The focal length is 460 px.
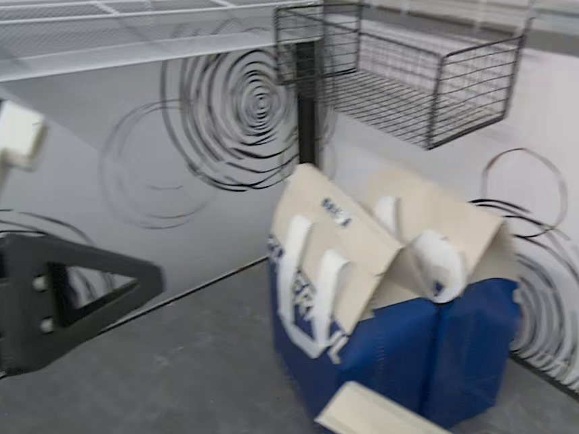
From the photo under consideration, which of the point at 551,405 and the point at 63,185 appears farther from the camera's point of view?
the point at 63,185

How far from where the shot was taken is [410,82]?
667mm

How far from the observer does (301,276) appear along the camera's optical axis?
0.481m

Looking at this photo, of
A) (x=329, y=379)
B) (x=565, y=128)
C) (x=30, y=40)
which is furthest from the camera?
(x=30, y=40)

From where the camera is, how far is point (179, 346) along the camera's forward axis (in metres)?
0.671

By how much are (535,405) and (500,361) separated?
0.112 metres

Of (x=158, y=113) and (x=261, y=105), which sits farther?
(x=261, y=105)

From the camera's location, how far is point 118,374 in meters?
0.630

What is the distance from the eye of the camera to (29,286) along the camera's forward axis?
251 mm

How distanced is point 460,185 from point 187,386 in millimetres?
478

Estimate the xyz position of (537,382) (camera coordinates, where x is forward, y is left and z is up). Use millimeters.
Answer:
(573, -346, -214)

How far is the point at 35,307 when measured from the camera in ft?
0.826

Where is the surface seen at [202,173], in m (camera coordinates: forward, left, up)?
(0.805, 0.140, 0.063)

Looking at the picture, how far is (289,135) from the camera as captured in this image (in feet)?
2.914

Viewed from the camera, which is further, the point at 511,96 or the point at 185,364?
the point at 185,364

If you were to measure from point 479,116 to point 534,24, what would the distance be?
0.333 ft

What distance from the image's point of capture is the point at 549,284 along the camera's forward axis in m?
0.591

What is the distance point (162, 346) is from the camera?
0.673 m

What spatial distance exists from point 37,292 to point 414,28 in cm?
55.4

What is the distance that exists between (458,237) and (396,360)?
0.131 metres

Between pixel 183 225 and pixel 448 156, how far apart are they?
45.2cm

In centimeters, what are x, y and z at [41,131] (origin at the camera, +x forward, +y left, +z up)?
(30.4, 14.7, 4.5)

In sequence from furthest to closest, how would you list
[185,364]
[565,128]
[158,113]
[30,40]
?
[158,113]
[185,364]
[30,40]
[565,128]
